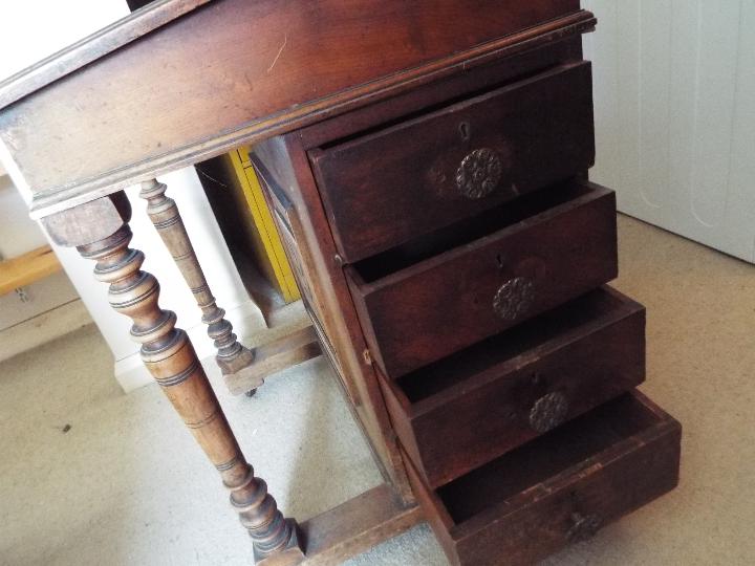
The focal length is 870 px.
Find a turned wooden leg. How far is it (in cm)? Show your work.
Pixel: (175, 366)
Endpoints: (81, 205), (288, 561)
Apparent span = √((288 − 81)² + (561 − 205)²) = 412 px
Real span ≈ 48.5 cm
Depth = focal length × real span ÷ apparent span = 870 × 48.5 ÷ 412 = 102.4 cm
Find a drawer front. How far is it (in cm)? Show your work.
Pixel: (456, 160)
Endpoints: (328, 213), (590, 106)
Apparent span = √((590 − 328)² + (213 − 106)²) = 283 px
Real span ≈ 32.2 cm
Depth = focal length × real span ÷ apparent span = 870 × 32.2 ÷ 283 = 99.0 cm
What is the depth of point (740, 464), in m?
1.231
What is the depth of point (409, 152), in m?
0.962
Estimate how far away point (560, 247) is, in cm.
103.8
